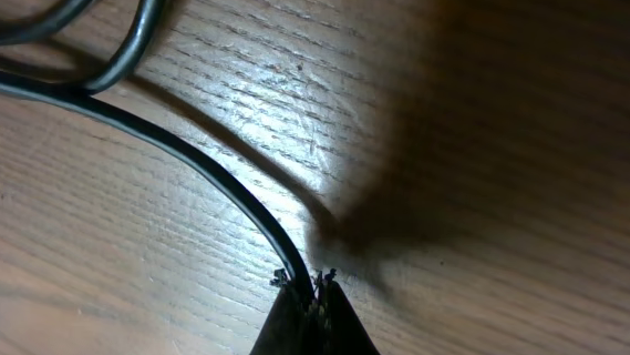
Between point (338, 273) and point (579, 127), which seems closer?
point (579, 127)

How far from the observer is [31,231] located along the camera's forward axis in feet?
0.398

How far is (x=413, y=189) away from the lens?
84 millimetres

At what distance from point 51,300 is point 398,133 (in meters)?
0.153

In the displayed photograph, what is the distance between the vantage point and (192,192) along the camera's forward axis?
98 mm

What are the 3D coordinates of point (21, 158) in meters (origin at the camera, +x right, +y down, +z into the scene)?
(-0.089, -0.006, 0.105)

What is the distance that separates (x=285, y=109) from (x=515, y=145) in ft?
0.160

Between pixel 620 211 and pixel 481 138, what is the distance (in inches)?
1.31

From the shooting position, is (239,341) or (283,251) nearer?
(283,251)

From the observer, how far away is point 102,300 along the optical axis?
5.23 inches

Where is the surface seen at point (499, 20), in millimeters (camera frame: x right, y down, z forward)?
(33, -28, 65)

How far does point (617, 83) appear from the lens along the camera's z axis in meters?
0.066

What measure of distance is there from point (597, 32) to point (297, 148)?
0.195 feet

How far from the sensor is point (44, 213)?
0.378 feet

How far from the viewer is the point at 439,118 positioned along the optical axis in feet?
0.246

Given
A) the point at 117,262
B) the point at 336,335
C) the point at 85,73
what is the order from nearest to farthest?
the point at 336,335
the point at 85,73
the point at 117,262

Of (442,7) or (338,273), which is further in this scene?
(338,273)

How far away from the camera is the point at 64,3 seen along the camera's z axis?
0.078m

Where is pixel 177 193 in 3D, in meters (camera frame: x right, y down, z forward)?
(-0.038, 0.004, 0.099)

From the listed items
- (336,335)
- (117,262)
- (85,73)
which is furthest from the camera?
(117,262)

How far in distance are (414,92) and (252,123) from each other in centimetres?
3.7

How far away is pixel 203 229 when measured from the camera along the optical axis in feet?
0.340

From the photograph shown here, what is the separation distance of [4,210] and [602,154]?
0.171 m
